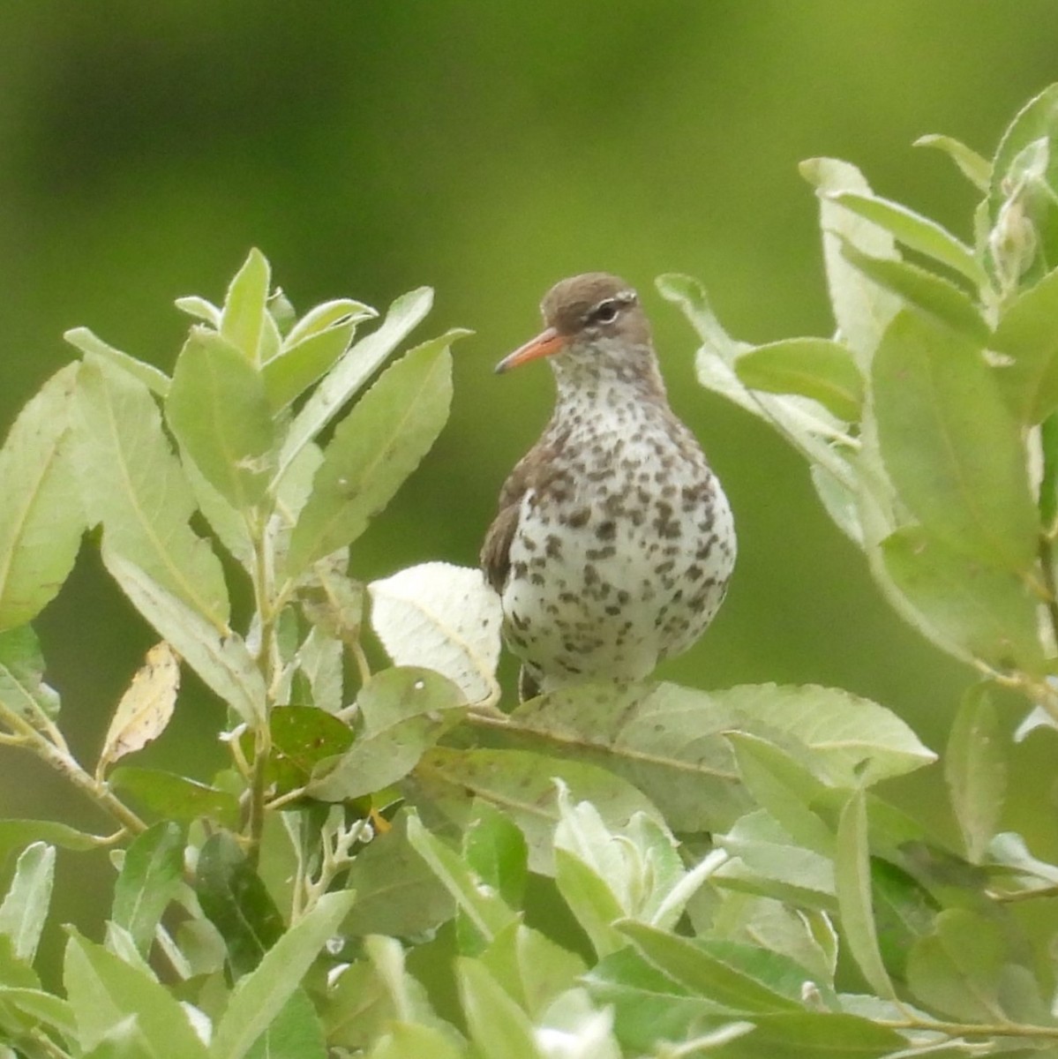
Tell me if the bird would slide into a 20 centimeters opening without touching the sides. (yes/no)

yes

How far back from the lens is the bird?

108.6 centimeters

